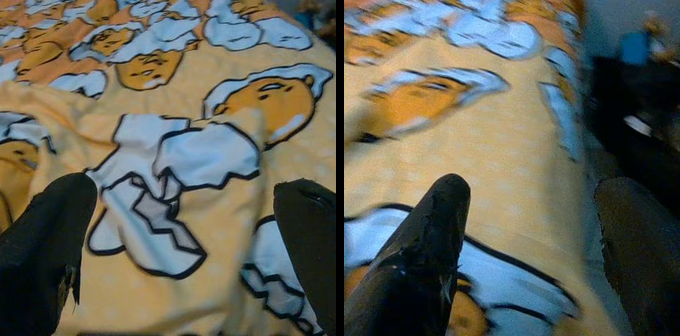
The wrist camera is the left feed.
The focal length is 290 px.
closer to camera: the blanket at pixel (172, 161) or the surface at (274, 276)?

surface at (274, 276)

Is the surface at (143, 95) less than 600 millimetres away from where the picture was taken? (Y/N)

Y

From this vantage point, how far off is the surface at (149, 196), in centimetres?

30.2

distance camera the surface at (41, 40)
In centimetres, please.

71.7

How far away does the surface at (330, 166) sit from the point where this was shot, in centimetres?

30.6

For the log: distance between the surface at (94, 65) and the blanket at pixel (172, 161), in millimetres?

351

